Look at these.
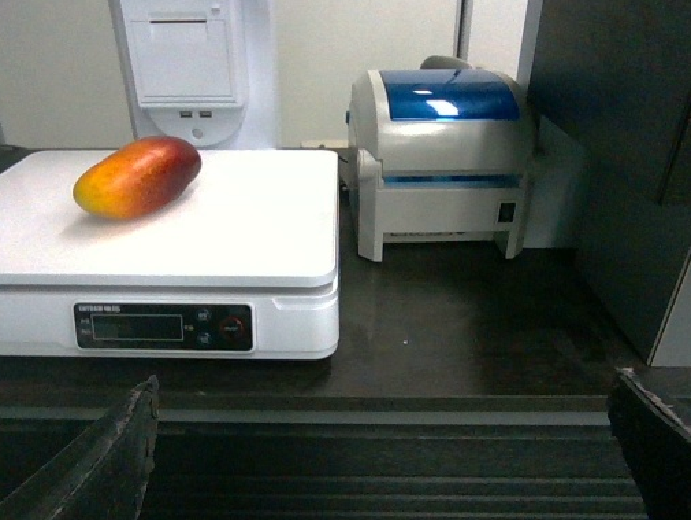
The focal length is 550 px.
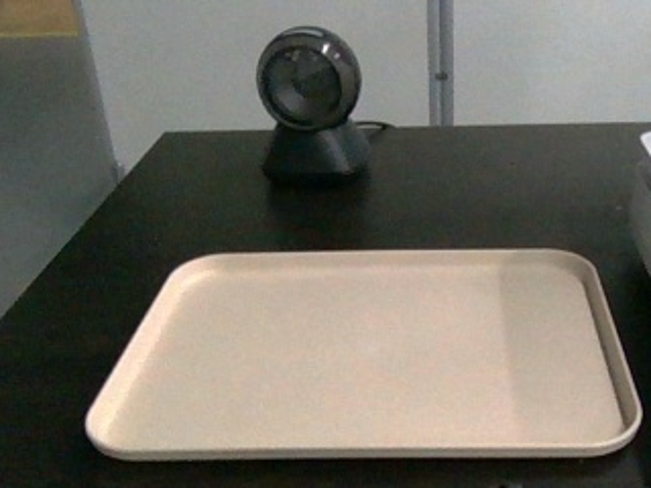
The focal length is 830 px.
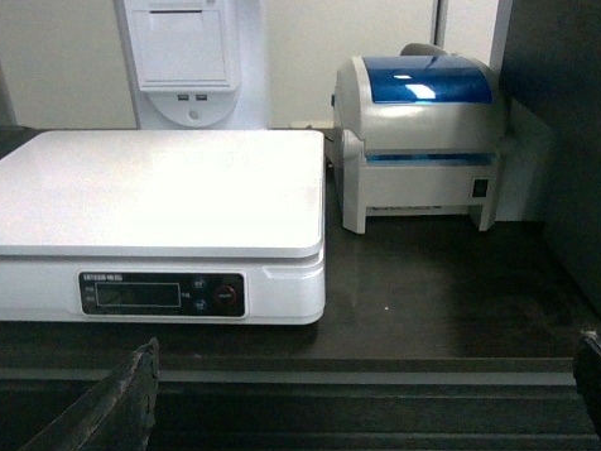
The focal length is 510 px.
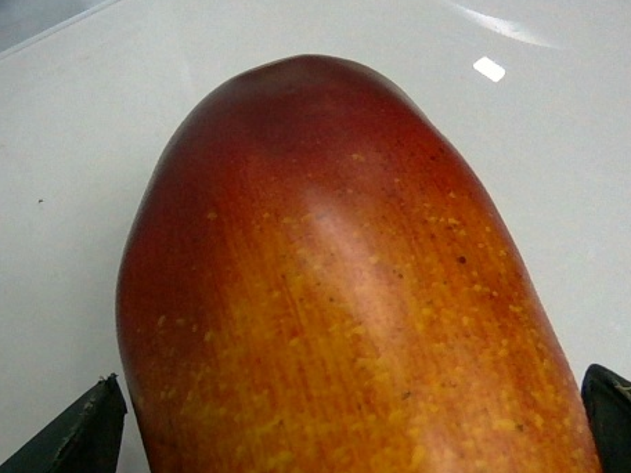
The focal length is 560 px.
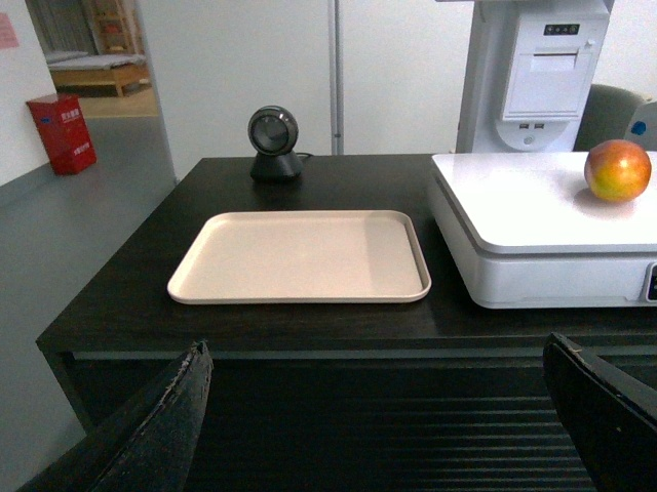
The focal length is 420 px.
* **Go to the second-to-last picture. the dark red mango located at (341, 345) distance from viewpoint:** 6 centimeters.
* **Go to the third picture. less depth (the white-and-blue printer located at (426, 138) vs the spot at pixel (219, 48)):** The white-and-blue printer located at (426, 138).
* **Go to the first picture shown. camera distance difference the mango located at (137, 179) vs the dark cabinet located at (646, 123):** 11 centimeters.
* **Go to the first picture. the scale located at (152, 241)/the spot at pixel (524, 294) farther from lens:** The spot at pixel (524, 294).
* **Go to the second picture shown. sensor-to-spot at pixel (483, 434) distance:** 43 centimeters.
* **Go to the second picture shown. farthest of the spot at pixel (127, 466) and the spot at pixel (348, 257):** The spot at pixel (348, 257).
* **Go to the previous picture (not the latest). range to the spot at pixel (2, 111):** 17 centimeters.
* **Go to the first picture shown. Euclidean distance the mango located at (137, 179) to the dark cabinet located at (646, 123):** 36 centimeters.
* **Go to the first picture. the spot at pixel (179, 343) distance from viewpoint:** 40 centimeters.
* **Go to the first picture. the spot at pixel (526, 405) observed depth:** 42 centimeters.
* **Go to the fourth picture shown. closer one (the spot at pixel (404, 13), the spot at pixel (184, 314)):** The spot at pixel (184, 314).
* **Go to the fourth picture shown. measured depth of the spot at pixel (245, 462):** 6 centimeters.
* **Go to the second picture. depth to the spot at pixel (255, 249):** 67 centimeters.
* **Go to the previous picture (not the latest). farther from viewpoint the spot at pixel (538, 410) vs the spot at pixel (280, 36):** The spot at pixel (280, 36).
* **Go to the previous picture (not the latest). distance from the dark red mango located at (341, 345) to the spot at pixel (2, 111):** 15 centimeters.
